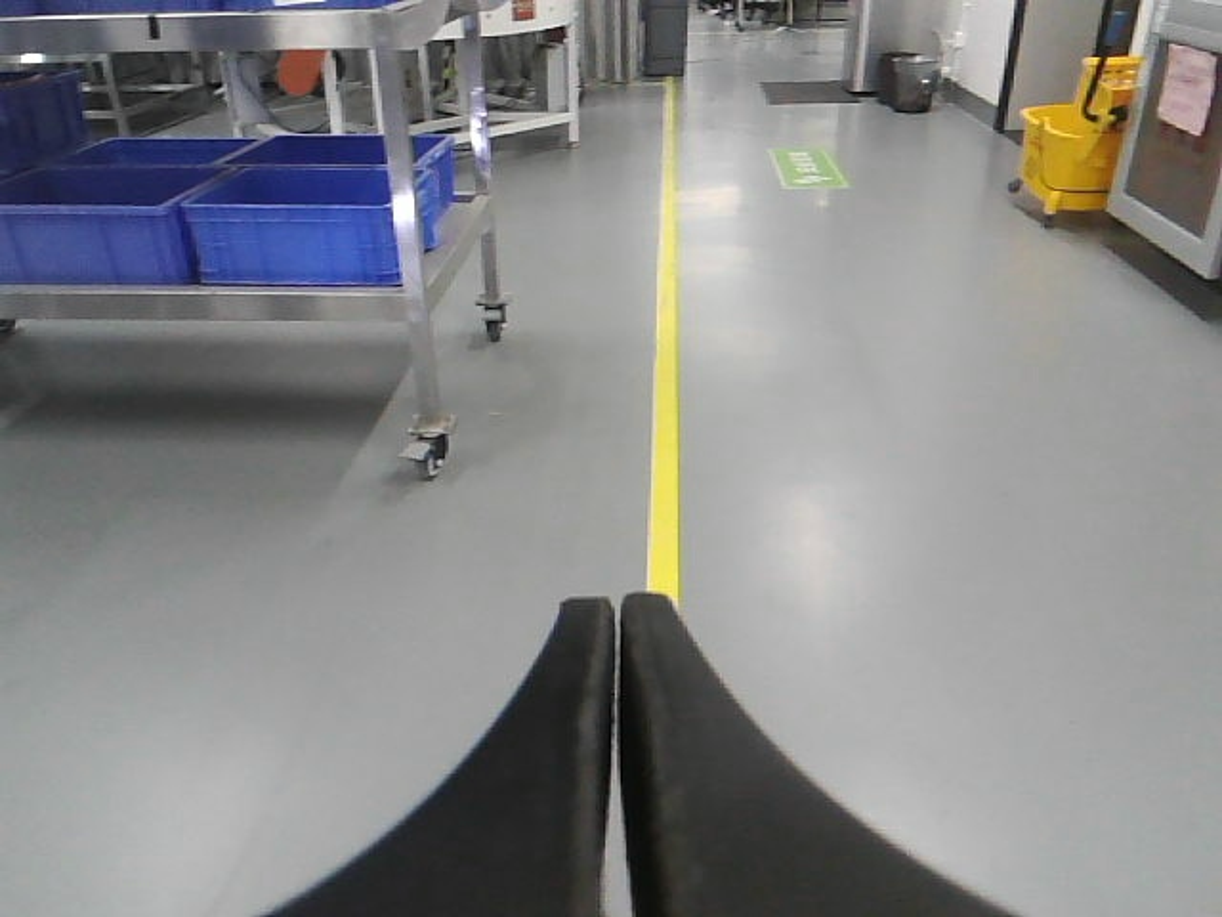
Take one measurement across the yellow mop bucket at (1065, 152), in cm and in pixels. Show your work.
Actual span ~ 52.6 cm
Edge pixels: (1050, 214), (1089, 59)
Span in pixels = sqrt((1089 - 1050)**2 + (214 - 59)**2) = 160 px
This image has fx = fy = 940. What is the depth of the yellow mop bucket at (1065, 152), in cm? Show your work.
Depth = focal length * actual span / span in pixels = 940 * 52.6 / 160 = 309.0 cm
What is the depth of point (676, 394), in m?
2.281
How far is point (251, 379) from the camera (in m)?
2.408
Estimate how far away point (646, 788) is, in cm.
8.5
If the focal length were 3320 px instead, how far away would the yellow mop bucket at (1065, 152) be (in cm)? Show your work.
Depth = focal length * actual span / span in pixels = 3320 * 52.6 / 160 = 1091.5 cm
